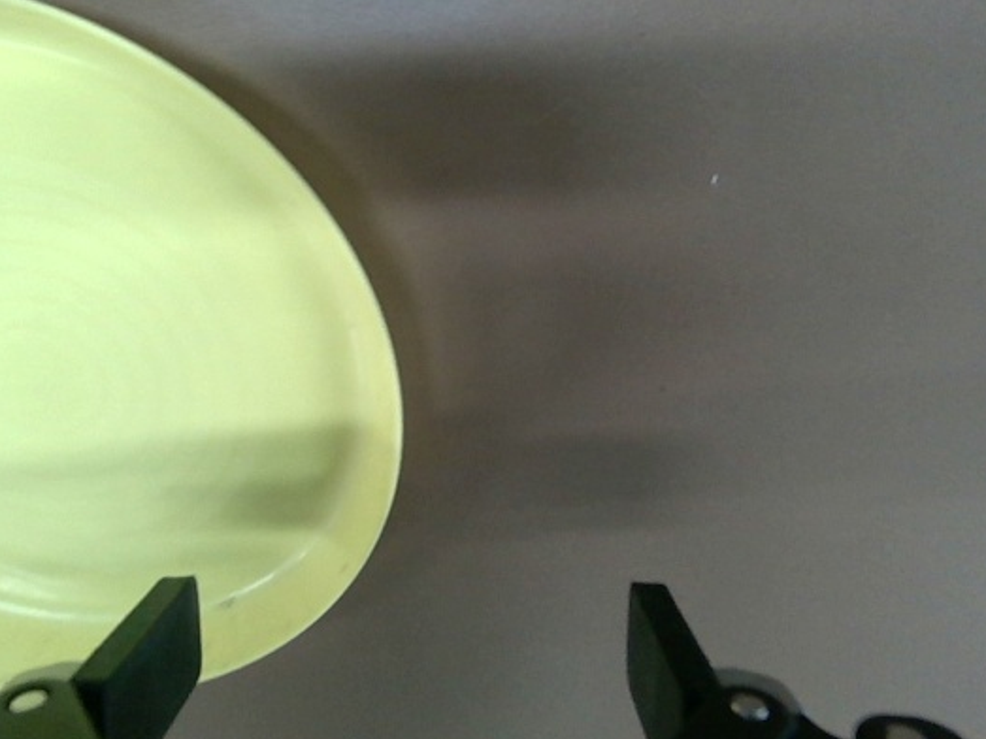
| required lateral move for the yellow plate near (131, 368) | left |
| vertical TCP jog to the yellow plate in wrist frame | up by 1.9 inches |
| the yellow plate forward separation from the fingertips along the gripper's pointing direction | 0.9 inches |
